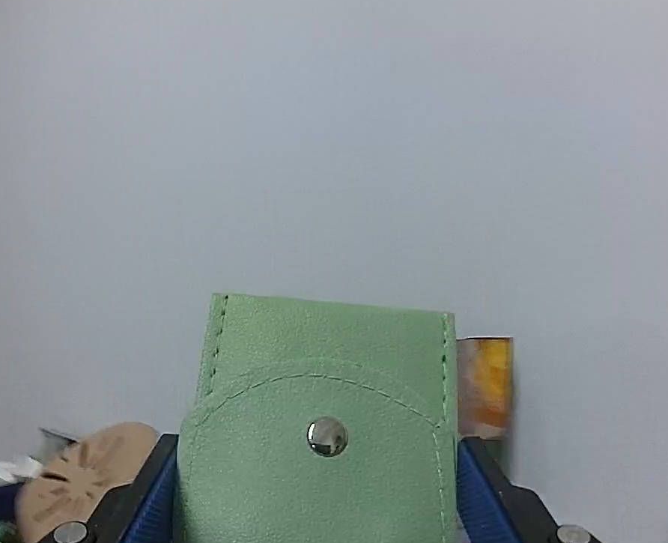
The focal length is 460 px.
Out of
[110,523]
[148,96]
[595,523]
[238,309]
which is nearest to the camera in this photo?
[110,523]

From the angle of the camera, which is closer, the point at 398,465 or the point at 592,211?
the point at 398,465

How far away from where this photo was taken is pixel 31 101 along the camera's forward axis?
0.719 meters

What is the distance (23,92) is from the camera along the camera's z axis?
2.393ft

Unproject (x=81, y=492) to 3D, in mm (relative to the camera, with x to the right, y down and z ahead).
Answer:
(-101, 86, 148)

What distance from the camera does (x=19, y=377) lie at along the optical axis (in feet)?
2.654

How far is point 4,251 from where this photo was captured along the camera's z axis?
0.791 m

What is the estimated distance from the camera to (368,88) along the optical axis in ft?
1.576

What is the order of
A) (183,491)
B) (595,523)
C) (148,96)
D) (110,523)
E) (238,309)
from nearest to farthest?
1. (110,523)
2. (183,491)
3. (238,309)
4. (595,523)
5. (148,96)

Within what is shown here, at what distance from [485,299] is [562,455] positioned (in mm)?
189

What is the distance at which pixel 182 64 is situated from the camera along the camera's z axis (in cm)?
57.1

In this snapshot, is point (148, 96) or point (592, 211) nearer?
point (592, 211)

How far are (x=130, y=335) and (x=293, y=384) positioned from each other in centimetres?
60.8

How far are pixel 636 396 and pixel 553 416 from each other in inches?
3.74

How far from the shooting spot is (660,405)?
1.225ft

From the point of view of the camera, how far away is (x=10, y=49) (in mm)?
749

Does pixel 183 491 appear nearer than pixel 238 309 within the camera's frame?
Yes

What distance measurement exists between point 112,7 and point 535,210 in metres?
0.709

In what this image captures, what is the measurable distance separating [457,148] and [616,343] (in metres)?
0.254

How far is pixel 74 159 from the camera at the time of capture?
0.672m

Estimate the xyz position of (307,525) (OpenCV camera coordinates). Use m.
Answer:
(-0.006, 0.058, 0.094)

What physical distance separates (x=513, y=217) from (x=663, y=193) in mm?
165

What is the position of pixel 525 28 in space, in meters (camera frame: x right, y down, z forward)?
(0.202, -0.263, 0.410)
